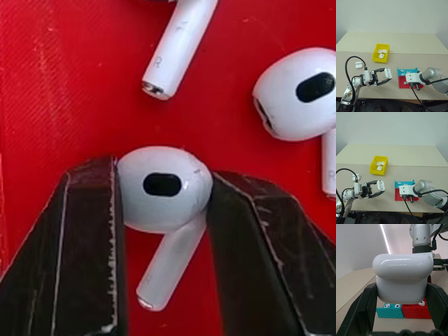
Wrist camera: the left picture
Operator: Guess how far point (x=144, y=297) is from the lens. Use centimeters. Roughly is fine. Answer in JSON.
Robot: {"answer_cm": 11}
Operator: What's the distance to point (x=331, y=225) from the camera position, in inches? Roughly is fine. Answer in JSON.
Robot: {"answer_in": 5}
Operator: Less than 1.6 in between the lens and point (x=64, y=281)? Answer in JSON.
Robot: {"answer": false}
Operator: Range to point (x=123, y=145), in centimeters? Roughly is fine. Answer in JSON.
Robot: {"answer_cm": 11}
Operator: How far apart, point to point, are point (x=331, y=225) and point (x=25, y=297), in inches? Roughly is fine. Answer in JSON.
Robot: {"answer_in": 3}
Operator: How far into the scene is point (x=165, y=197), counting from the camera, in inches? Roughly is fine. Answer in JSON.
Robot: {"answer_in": 4}
